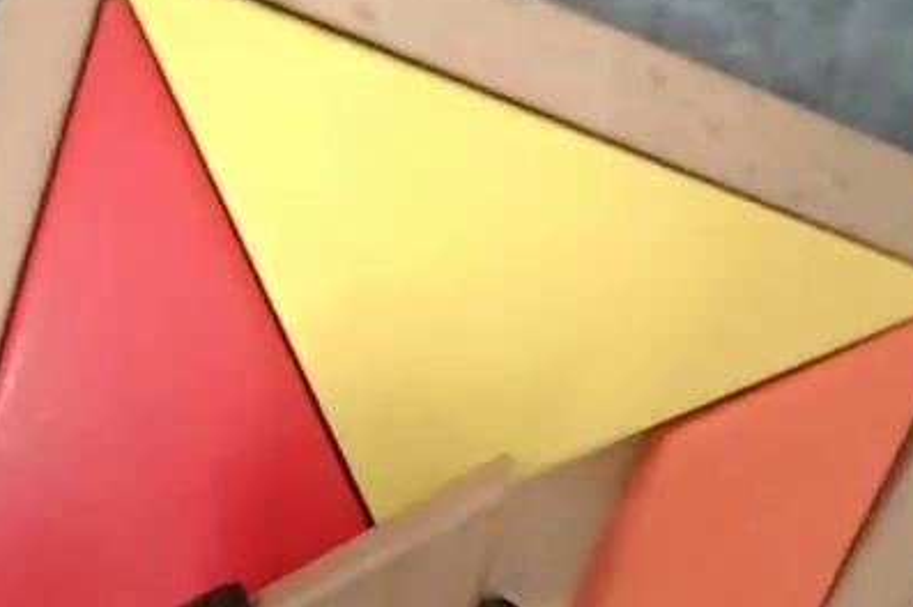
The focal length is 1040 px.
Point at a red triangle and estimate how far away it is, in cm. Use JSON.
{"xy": [148, 417], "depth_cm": 13.0}
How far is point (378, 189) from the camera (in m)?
0.116
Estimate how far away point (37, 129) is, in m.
0.118
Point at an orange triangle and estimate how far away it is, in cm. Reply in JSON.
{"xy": [757, 520], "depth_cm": 12.4}
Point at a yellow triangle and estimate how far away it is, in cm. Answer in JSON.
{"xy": [507, 304], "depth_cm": 11.9}
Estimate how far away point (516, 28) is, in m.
0.110
